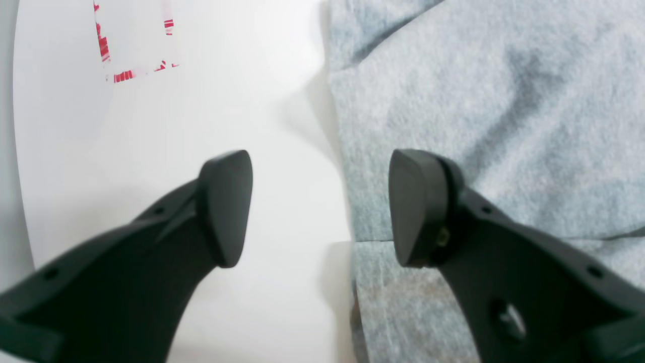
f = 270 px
### Where along the depth axis is pixel column 129, row 31, counting from the camera?
26.3 centimetres

### Where along the depth axis is pixel column 534, row 103, counting from the camera?
19.7 centimetres

### Where along the depth axis is pixel column 452, row 157, counting from the camera?
21.0 centimetres

### Where along the depth axis is pixel column 616, row 236, counting from the camera?
19.3 centimetres

### Where along the depth axis is pixel column 162, row 217, counting from the camera?
7.2 centimetres

